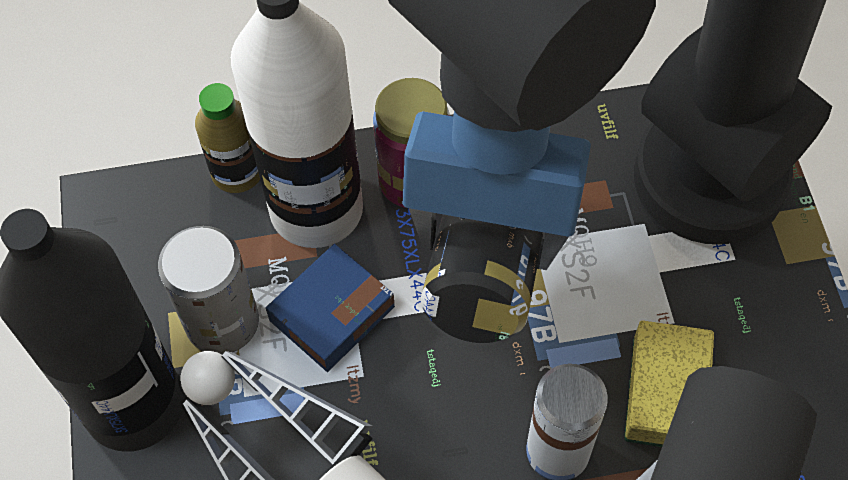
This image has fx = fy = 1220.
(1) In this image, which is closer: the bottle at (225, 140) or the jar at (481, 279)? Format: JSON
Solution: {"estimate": "jar"}
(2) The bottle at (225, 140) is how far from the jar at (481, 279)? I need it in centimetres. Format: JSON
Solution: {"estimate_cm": 34.7}
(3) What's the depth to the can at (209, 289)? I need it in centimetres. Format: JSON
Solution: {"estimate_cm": 96.8}
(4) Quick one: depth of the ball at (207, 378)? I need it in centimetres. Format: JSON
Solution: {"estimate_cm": 88.7}
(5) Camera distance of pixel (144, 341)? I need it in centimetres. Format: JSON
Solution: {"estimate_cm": 91.7}
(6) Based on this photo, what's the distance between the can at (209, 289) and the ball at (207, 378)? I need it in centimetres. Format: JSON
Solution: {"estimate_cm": 10.2}
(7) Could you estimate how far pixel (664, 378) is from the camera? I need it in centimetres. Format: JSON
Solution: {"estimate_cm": 101.7}
